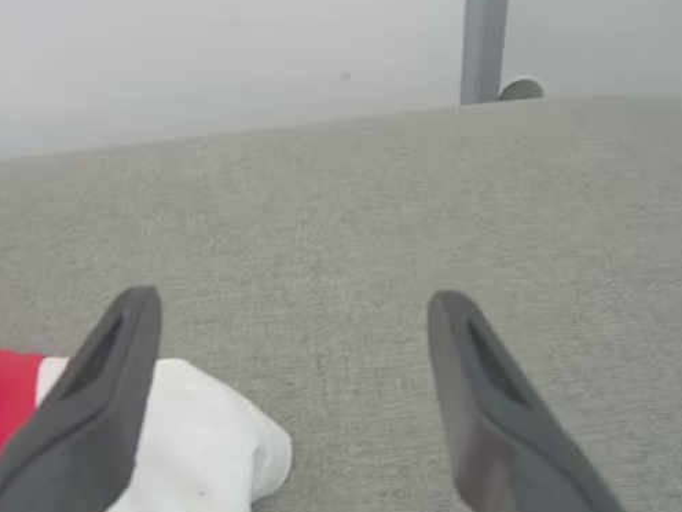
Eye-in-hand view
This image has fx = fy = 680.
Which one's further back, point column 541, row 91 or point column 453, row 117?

Point column 541, row 91

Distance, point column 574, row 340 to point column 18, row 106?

46.8 centimetres

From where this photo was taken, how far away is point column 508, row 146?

39.1 centimetres

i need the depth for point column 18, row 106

53.9 centimetres

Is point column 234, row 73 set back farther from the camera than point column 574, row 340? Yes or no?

Yes

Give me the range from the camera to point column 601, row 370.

26.9 centimetres

